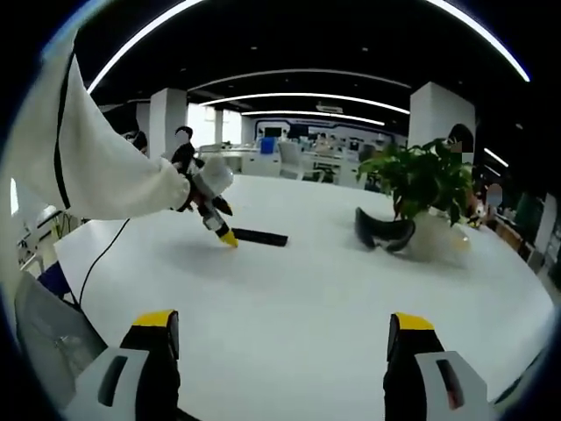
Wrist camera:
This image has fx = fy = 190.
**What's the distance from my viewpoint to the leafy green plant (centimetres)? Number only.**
33.6

